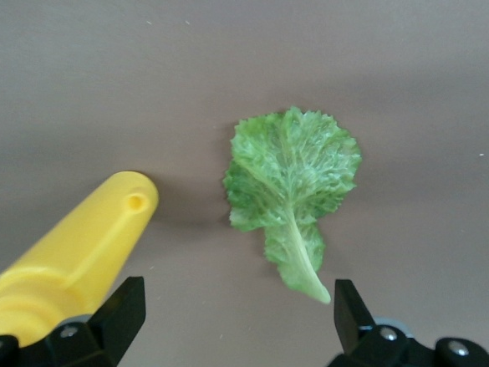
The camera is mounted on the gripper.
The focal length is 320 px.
**Tell me the sideways offset of the lettuce leaf relative to the end effector. I need it in inches.**
right: 1.4 in

**right shift needed to reach the yellow squeeze bottle? True or false?**
false

**What is the depth gap between the gripper fingertips and the yellow squeeze bottle, along the approach direction only, in inches?**
0.3 in

**Which vertical adjustment, up or down in the camera picture, aims the jaws straight at the yellow squeeze bottle?**
up

**how far ahead of the gripper tips is the lettuce leaf along its axis
I need it in inches.**
4.3 in

**Which way in the onboard image, up or down, gets the tool pointing at the lettuce leaf?**
up

